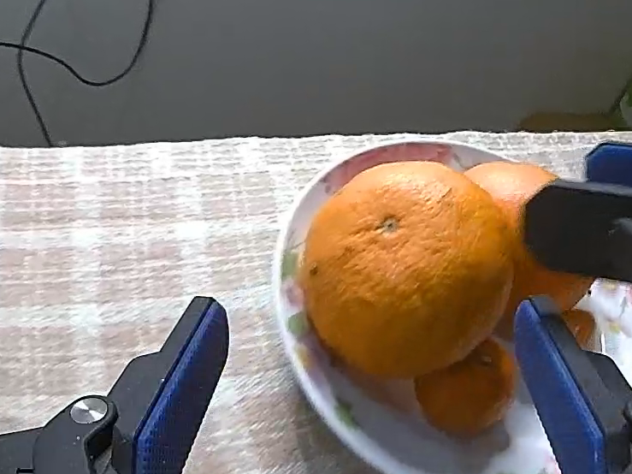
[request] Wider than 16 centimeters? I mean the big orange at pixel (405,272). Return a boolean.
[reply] False
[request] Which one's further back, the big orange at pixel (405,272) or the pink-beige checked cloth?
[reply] The pink-beige checked cloth.
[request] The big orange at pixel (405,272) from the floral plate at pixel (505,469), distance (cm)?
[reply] 8.7 centimeters.
